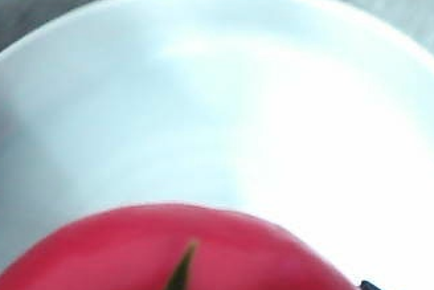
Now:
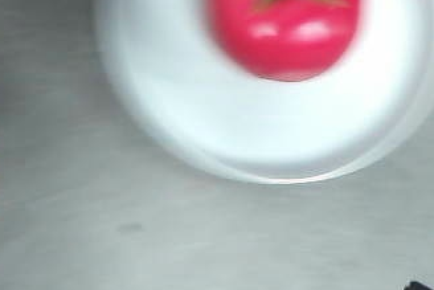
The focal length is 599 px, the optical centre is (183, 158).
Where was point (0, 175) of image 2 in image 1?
out of view
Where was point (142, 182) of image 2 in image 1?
out of view
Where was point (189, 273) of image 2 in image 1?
out of view
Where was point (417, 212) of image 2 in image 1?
out of view
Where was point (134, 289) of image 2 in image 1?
out of view
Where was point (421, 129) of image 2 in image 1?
out of view
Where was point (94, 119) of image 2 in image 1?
out of view
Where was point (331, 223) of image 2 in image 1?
out of view
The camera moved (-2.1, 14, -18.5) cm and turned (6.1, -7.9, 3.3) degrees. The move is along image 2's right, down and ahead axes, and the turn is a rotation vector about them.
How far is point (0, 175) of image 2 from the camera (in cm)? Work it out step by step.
Match in image 1: out of view, so can't triangulate
Estimated depth ≈ 34.2 cm
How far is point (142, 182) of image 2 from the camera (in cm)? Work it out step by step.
Match in image 1: out of view, so can't triangulate
Estimated depth ≈ 34.2 cm
